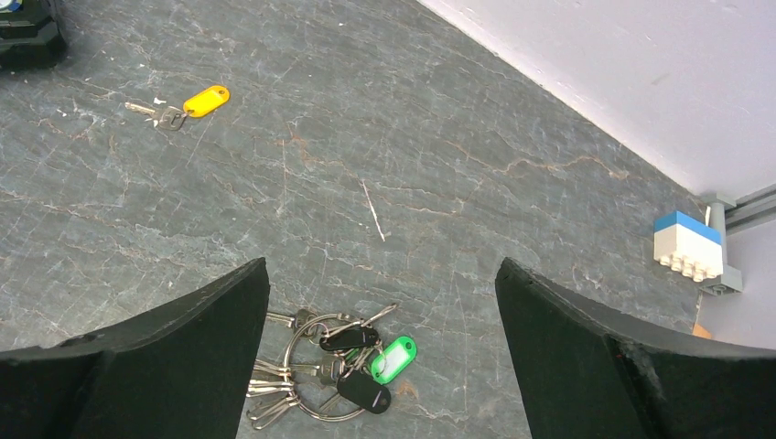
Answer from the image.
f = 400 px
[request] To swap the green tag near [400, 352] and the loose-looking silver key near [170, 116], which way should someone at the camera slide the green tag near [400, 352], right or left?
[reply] left
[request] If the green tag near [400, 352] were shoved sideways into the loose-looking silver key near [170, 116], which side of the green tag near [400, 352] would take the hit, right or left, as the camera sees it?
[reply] left
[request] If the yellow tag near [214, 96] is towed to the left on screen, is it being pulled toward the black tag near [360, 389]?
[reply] no
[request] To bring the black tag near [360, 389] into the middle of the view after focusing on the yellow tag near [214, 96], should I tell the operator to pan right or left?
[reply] right
